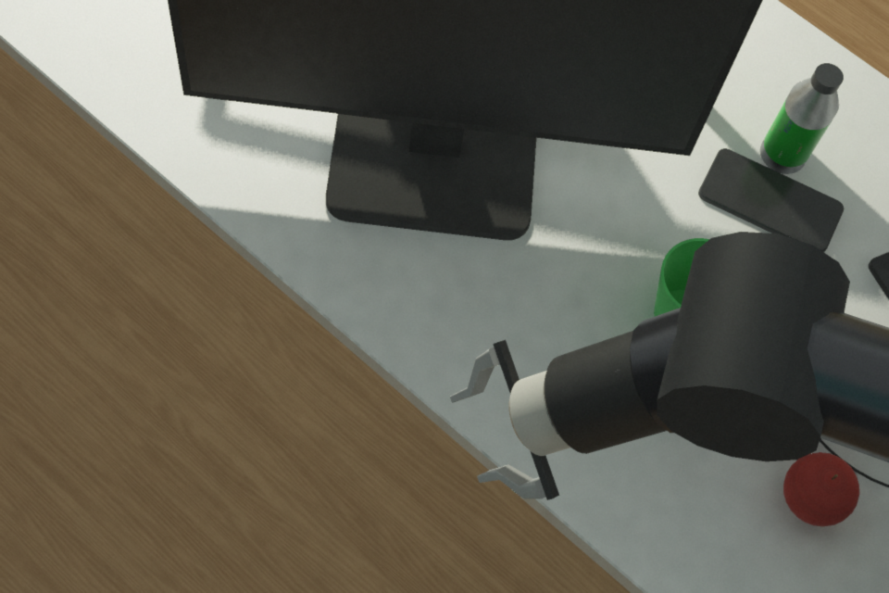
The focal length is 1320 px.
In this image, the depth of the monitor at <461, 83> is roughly 4 ft.
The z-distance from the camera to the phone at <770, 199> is 5 ft.
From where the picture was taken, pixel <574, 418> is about 3 ft away.
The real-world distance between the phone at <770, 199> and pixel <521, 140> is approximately 1 ft.
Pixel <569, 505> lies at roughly 4 ft from the camera.
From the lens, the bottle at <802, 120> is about 5 ft away.
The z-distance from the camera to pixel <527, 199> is 5 ft.
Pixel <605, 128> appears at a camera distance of 4 ft.
